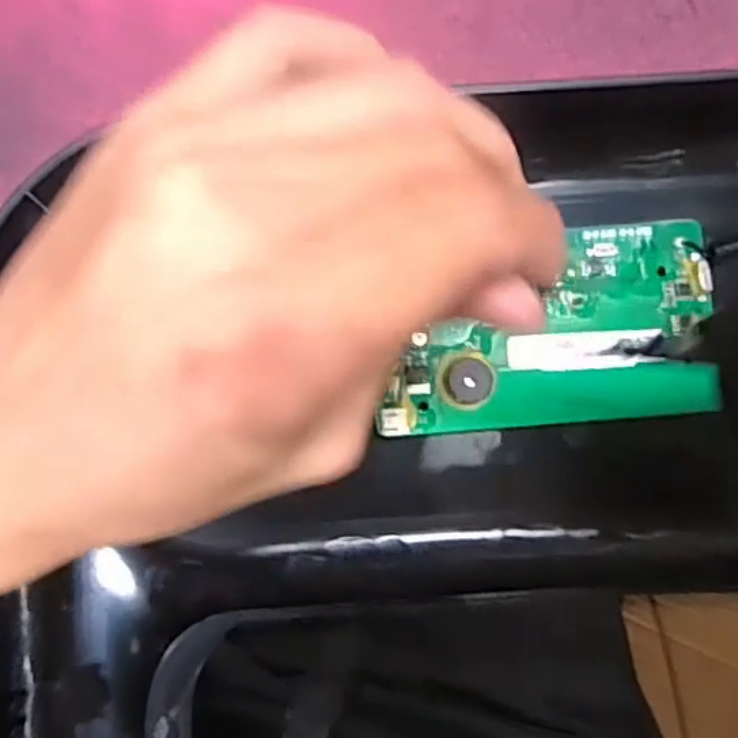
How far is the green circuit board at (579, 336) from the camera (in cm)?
23.7
